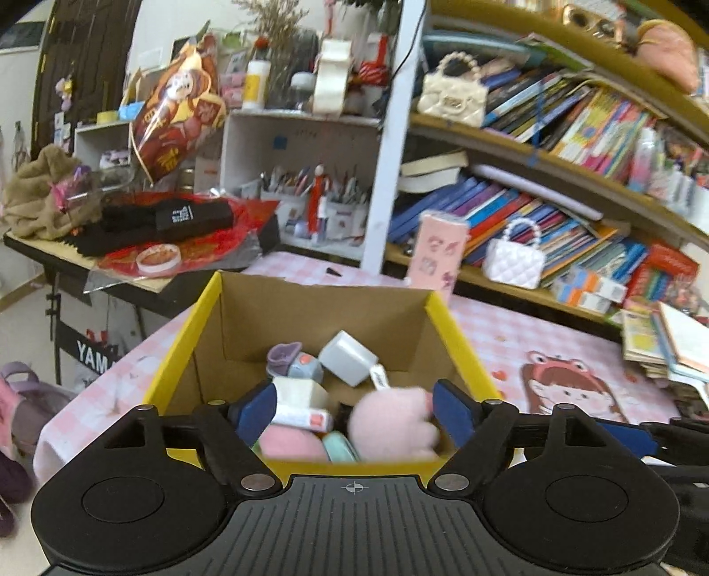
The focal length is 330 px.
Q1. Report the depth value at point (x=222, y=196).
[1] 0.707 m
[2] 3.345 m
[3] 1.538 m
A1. 1

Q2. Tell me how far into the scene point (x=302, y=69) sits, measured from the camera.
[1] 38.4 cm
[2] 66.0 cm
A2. 2

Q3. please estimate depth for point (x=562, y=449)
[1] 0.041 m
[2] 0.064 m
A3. 2

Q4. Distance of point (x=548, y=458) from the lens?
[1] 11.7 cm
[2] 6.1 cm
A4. 2

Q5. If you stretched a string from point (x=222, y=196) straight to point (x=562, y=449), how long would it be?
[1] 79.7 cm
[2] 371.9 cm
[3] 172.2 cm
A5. 1

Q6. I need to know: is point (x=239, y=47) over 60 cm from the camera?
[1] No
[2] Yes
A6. 2

